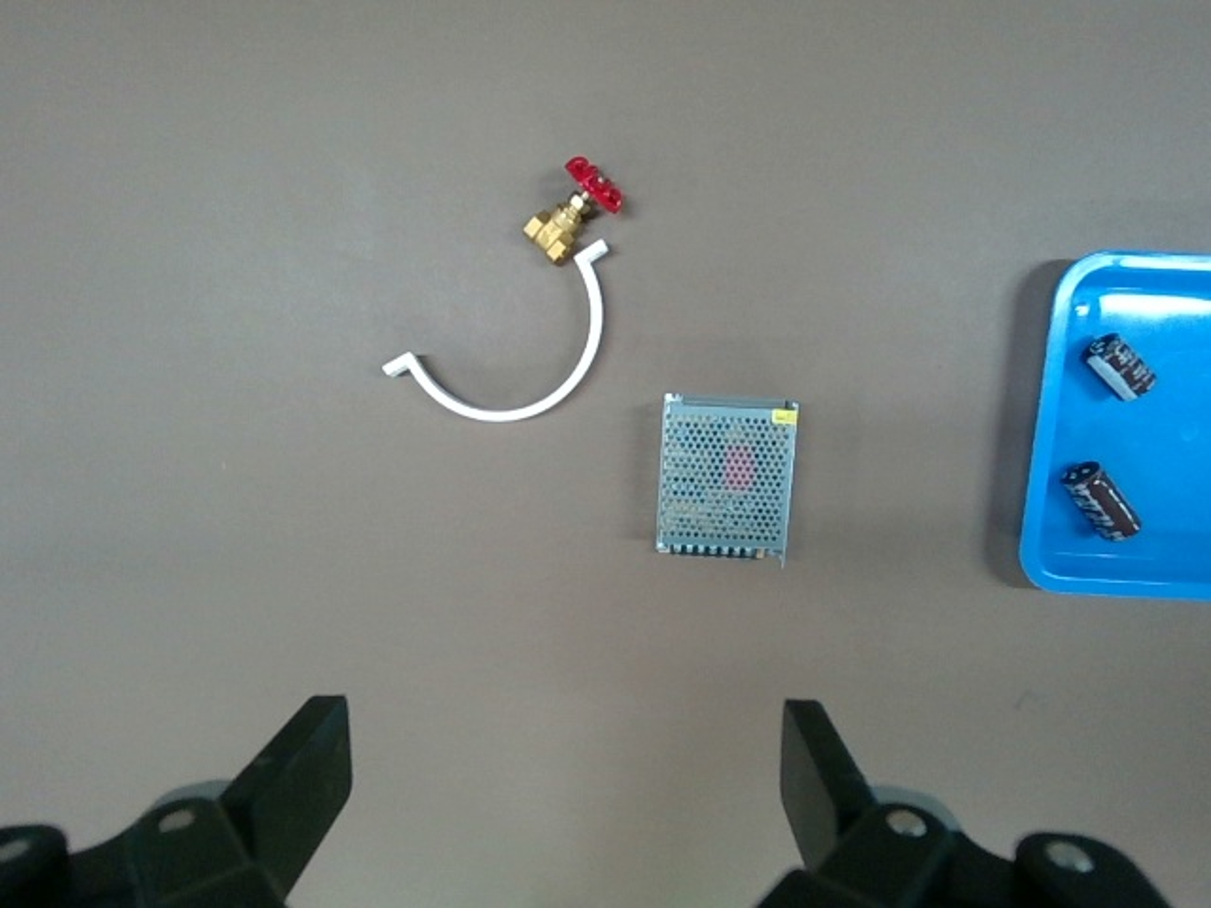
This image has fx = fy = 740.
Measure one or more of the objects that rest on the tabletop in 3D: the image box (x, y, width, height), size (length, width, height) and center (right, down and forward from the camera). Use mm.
- brass valve: [524, 157, 99, 108]; [68, 47, 39]; [-26, -181, 555] mm

